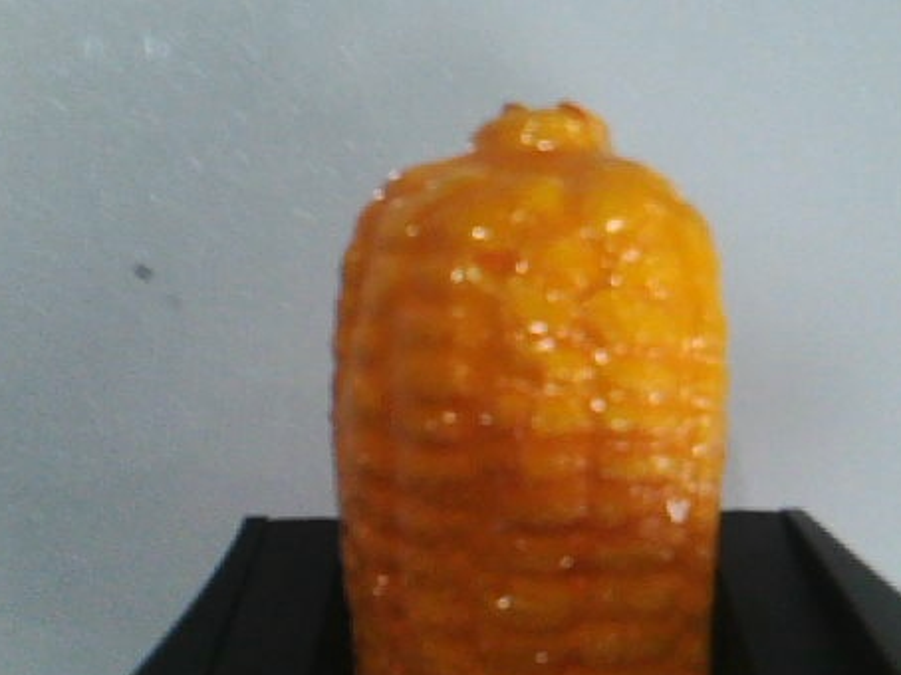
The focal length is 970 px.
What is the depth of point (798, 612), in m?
0.094
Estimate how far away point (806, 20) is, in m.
0.162
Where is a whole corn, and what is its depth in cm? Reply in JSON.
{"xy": [530, 332], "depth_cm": 8.5}
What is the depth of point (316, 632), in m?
0.090
